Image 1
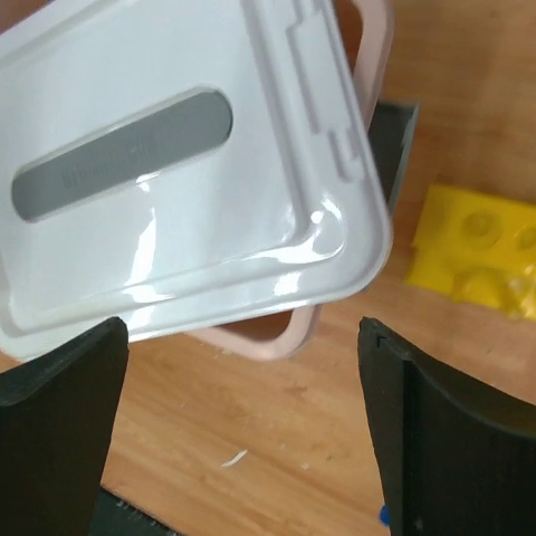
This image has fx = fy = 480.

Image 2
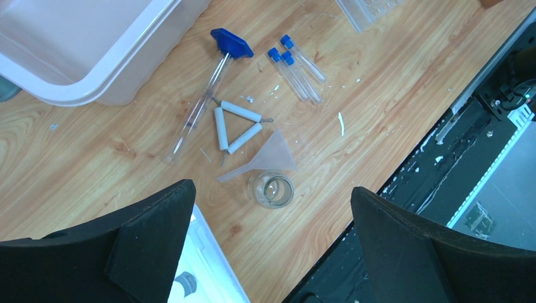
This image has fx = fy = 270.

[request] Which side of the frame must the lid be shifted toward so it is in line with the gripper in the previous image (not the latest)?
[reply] right
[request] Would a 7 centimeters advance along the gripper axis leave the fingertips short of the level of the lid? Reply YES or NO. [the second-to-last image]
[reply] YES
